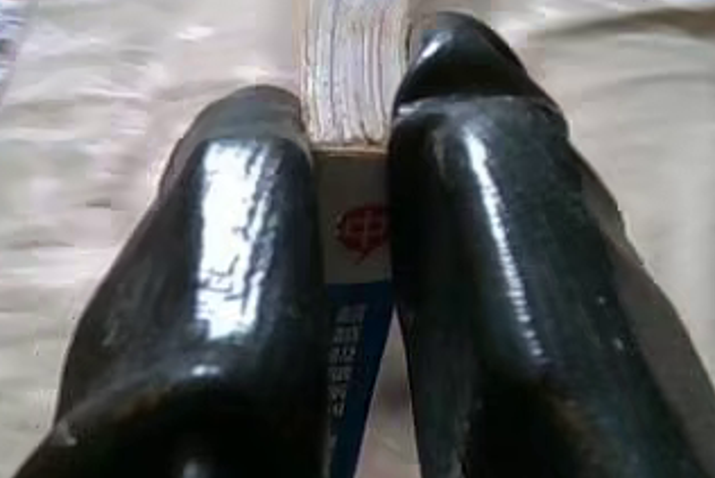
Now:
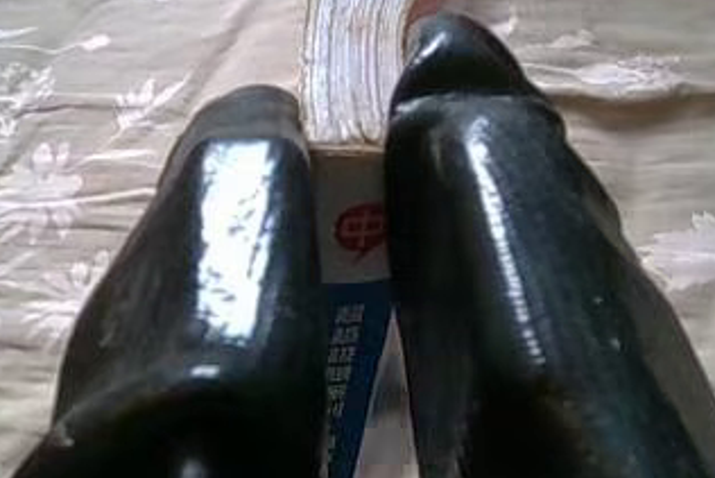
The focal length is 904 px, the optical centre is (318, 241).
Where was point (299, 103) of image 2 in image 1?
on the gripper
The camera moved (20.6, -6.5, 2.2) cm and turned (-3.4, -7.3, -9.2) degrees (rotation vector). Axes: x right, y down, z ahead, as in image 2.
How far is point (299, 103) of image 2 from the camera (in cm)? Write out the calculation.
Match in image 1: it moves with the camera, so can't triangulate
Depth by eye: about 8.4 cm
